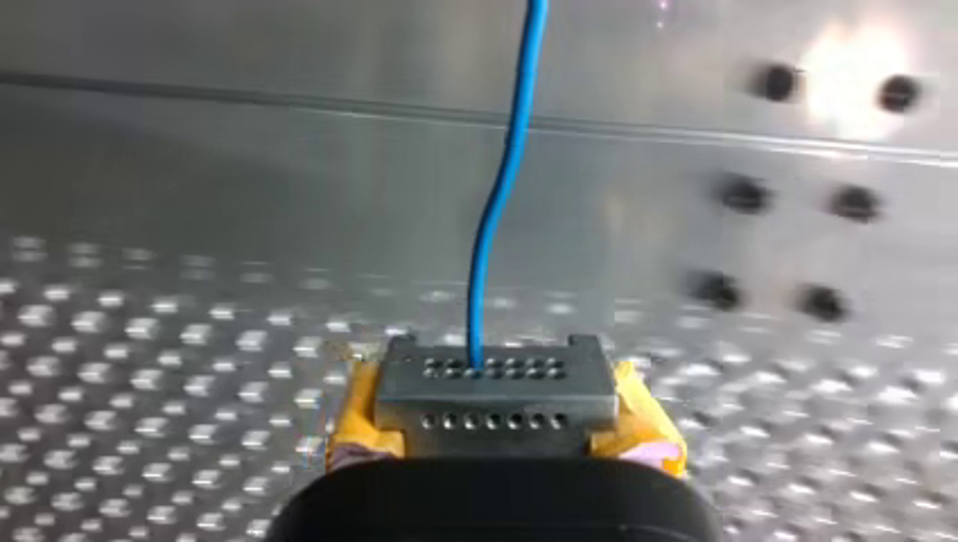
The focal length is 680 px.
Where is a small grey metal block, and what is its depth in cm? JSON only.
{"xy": [523, 407], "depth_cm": 11.5}
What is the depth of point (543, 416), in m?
0.12
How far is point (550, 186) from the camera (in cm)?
19.9
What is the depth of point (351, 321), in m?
0.22
